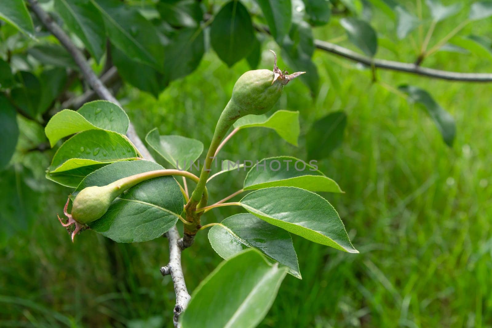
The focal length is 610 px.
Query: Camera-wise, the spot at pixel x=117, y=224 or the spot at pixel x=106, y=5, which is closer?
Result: the spot at pixel x=117, y=224
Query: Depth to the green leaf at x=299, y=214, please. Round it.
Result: 22cm
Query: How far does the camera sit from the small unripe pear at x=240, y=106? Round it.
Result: 20cm
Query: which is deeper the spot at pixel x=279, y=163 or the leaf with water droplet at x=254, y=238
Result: the spot at pixel x=279, y=163
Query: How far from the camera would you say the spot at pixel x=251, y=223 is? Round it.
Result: 23cm
